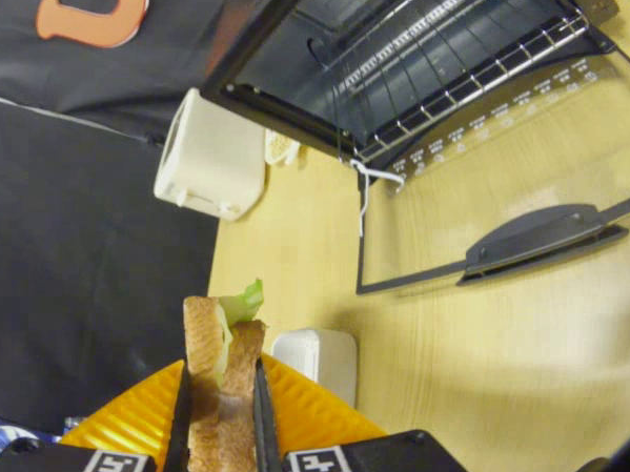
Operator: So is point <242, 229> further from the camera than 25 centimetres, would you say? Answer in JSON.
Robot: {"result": true}
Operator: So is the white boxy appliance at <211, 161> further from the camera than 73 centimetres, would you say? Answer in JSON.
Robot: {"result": false}
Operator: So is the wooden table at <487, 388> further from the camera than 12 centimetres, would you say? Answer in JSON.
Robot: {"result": true}
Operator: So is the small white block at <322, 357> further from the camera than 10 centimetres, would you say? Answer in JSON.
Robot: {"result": true}
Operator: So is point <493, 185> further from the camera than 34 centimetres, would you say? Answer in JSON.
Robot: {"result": false}
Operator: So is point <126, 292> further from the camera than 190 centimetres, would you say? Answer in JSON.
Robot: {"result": false}
